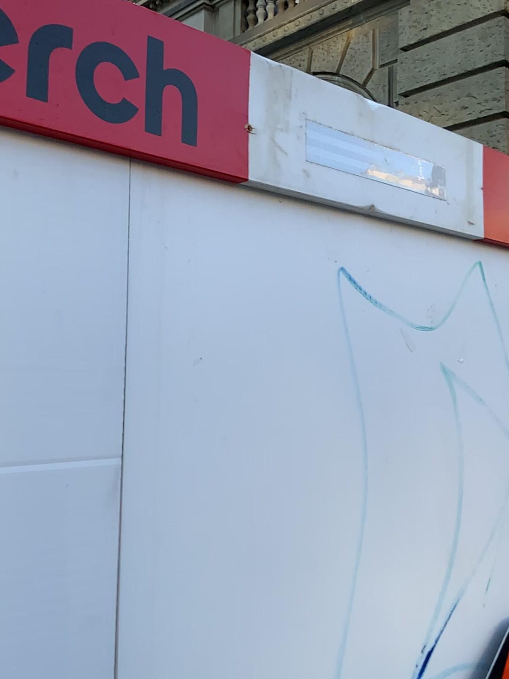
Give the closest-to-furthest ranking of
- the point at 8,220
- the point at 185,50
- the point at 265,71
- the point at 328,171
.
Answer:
1. the point at 8,220
2. the point at 185,50
3. the point at 265,71
4. the point at 328,171

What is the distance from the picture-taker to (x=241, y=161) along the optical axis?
80 cm

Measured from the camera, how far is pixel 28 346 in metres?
0.64

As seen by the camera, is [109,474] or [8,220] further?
[109,474]

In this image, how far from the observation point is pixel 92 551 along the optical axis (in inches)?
26.8

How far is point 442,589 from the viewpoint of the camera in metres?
1.07

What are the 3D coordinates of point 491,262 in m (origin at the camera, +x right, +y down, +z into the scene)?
(0.38, -0.13, 1.21)

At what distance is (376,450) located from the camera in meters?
0.97

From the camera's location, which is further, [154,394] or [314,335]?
[314,335]

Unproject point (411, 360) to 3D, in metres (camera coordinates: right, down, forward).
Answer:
(0.22, 0.03, 1.04)

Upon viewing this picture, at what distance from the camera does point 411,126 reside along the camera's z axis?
1055 mm

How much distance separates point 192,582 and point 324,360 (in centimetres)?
31

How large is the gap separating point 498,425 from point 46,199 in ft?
2.80

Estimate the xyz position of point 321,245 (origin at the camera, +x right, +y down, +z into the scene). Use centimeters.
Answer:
(8, -12, 92)

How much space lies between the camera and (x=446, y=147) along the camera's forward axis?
109cm

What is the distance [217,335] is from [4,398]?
0.81 feet

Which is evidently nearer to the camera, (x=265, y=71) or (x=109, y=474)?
(x=109, y=474)

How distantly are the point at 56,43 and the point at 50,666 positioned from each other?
54 centimetres

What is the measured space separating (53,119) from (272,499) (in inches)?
18.5

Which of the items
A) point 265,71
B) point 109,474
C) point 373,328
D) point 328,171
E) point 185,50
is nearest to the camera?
point 109,474

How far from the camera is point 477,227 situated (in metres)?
1.13

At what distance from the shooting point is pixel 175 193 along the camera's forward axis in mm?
765

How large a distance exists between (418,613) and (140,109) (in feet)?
2.48
